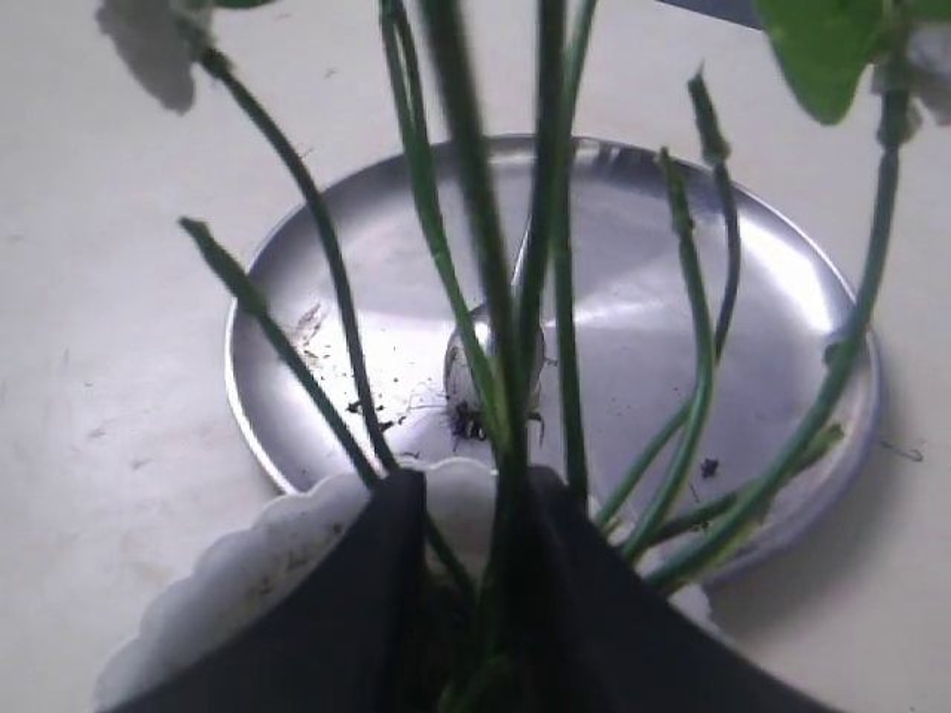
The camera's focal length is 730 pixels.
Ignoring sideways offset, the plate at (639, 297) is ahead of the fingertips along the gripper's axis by 20.3 cm.
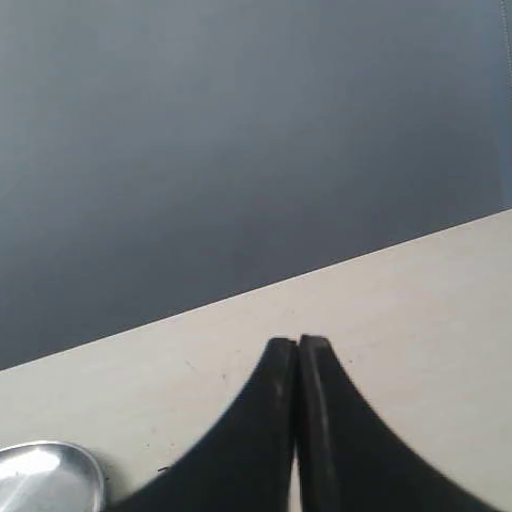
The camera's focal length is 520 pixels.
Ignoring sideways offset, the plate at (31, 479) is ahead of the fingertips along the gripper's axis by 24.4 cm.
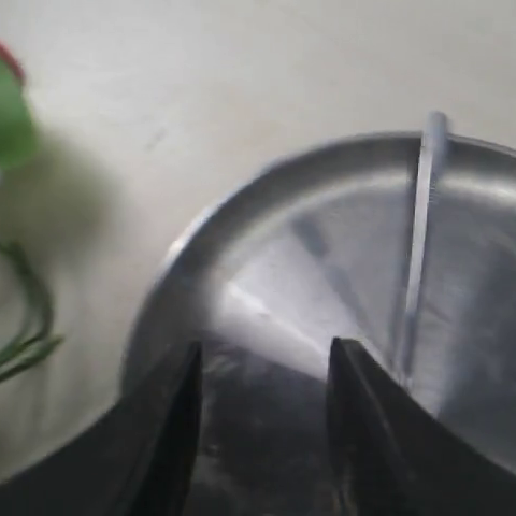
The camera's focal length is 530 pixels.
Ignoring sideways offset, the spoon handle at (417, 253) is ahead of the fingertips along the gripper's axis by 12.0 cm.
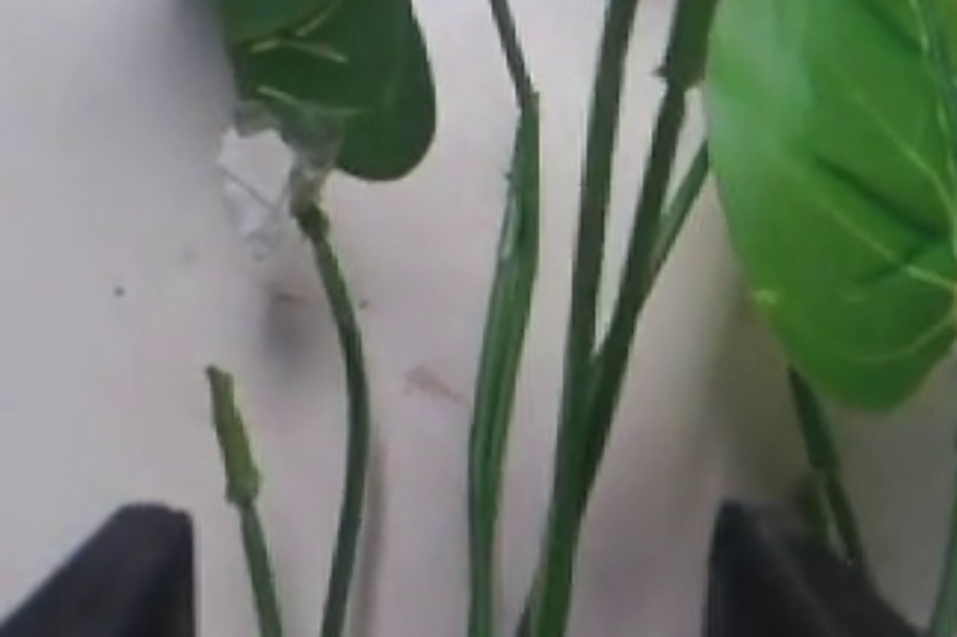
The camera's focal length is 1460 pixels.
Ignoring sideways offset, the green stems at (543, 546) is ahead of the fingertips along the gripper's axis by 8.9 cm.
